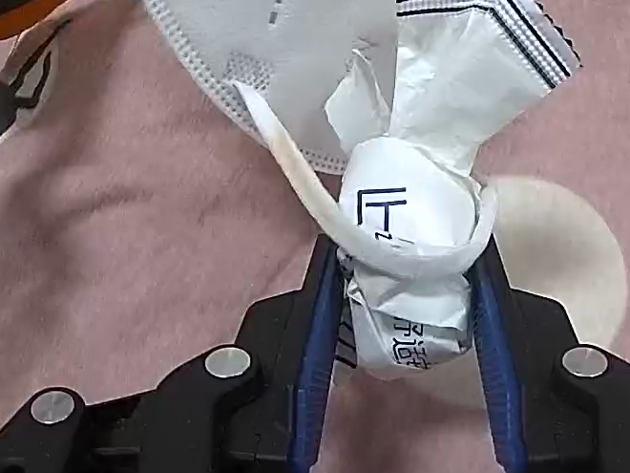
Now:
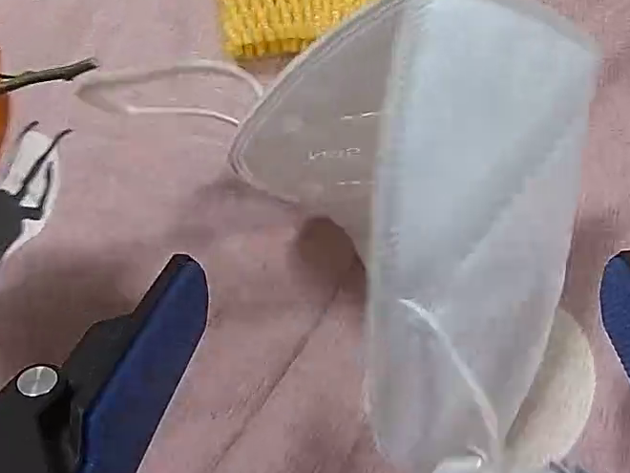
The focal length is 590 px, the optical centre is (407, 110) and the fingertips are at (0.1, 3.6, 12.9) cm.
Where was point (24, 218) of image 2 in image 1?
[17, 108]
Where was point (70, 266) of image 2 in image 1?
[61, 156]
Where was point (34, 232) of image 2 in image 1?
[27, 122]
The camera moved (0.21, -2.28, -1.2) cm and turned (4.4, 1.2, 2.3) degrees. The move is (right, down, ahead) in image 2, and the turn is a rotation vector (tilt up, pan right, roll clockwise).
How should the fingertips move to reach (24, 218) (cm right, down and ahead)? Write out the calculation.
Same point in image 1: (17, 108)
Lens distortion: too large to triangulate
Depth by eye ≈ 19.2 cm
Right of the camera ≈ -15.0 cm
Down from the camera ≈ 4.2 cm
Offset = (right, down, depth) - fingertips = (-15.0, 4.2, 19.2) - (0.1, 3.6, 12.9) = (-15.1, 0.6, 6.3) cm
Between the fingers? no
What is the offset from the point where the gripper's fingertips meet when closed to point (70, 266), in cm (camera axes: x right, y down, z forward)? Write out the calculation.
Same point in image 1: (61, 156)
Lens distortion: too large to triangulate
Depth by eye ≈ 17.9 cm
Right of the camera ≈ -12.0 cm
Down from the camera ≈ 5.5 cm
Offset = (right, down, depth) - fingertips = (-12.0, 5.5, 17.9) - (0.1, 3.6, 12.9) = (-12.1, 1.9, 5.0) cm
Between the fingers? no
